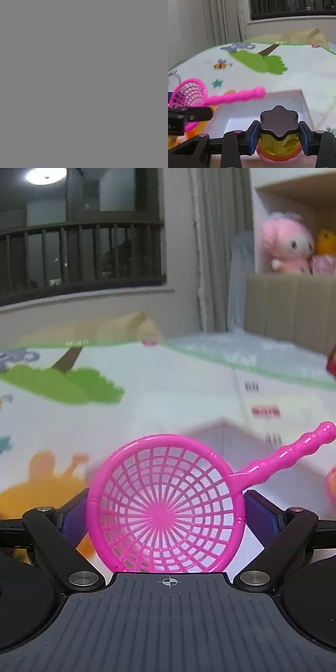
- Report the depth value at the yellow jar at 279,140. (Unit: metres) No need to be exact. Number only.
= 0.1
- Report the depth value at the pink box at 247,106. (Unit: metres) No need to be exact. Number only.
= 0.4
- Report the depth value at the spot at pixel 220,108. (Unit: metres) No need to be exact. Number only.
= 0.4
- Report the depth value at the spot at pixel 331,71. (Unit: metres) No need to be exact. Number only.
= 0.5
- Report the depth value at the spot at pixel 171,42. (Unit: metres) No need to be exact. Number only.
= 1.4
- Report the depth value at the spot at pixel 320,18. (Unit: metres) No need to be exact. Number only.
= 1.8
